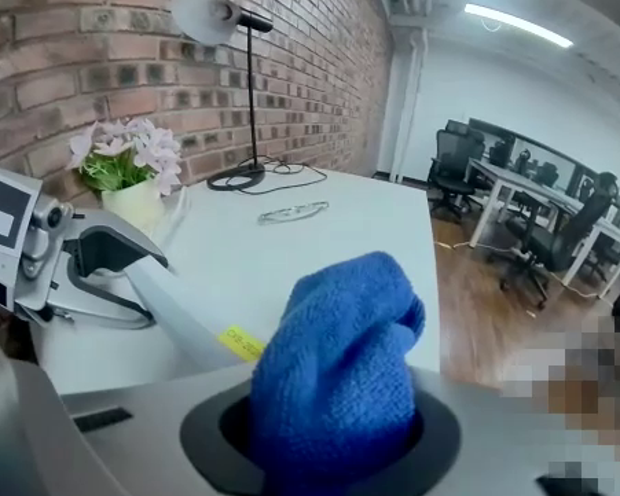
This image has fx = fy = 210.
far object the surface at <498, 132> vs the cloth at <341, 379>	the surface at <498, 132>
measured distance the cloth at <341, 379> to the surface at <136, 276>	206 mm
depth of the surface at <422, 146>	2936 mm
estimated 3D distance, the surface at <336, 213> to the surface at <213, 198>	278 mm
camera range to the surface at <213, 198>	447 mm
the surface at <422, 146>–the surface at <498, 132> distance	1353 mm
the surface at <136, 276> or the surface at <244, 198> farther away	the surface at <244, 198>
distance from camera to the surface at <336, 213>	402 mm
